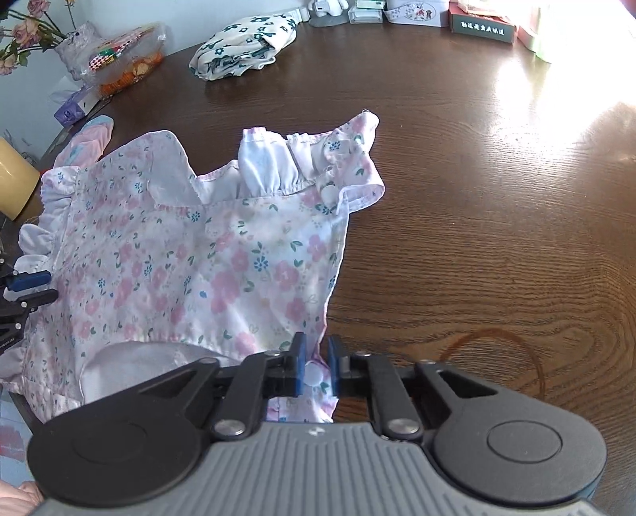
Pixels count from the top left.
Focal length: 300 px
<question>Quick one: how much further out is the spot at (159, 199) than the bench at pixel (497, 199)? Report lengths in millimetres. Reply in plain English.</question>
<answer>The depth offset of the spot at (159, 199) relative to the bench at pixel (497, 199) is 69 millimeters.</answer>
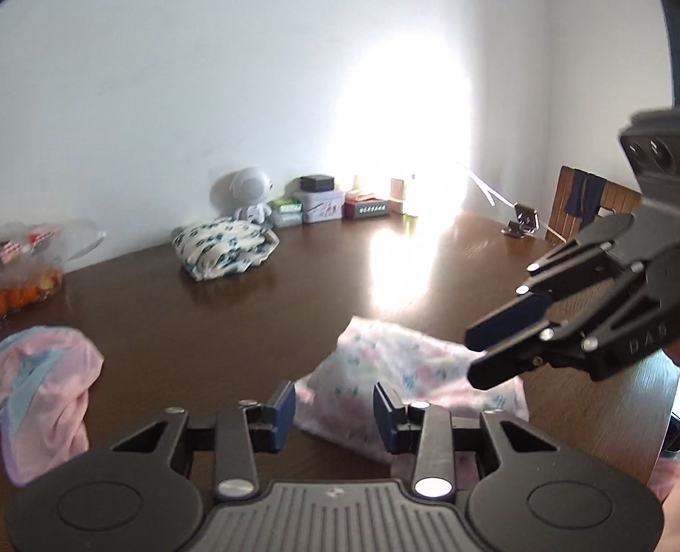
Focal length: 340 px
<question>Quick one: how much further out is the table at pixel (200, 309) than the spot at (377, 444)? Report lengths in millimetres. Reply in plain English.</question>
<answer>The depth offset of the table at pixel (200, 309) relative to the spot at (377, 444) is 196 millimeters.</answer>
